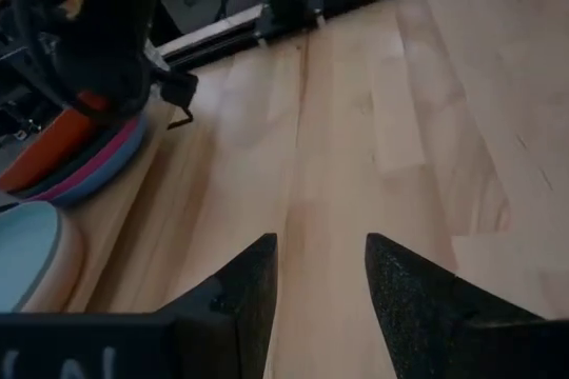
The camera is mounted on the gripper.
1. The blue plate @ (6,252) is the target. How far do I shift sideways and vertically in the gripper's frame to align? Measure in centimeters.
left 32.7; down 13.1
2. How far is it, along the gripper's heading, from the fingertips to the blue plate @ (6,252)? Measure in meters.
0.227
